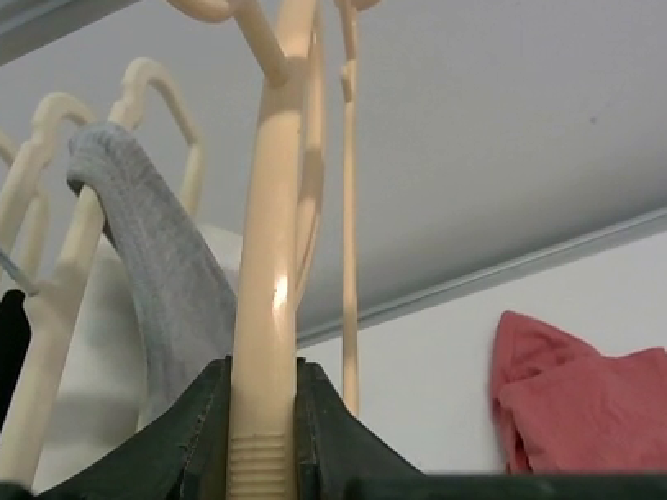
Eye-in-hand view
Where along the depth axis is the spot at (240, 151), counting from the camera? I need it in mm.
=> ~677 millimetres.
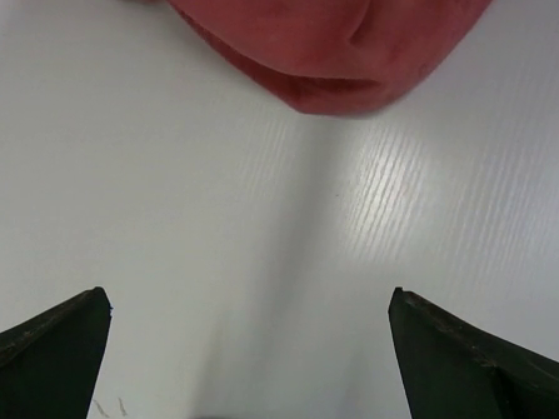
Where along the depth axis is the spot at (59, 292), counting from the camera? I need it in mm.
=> ~357 millimetres.
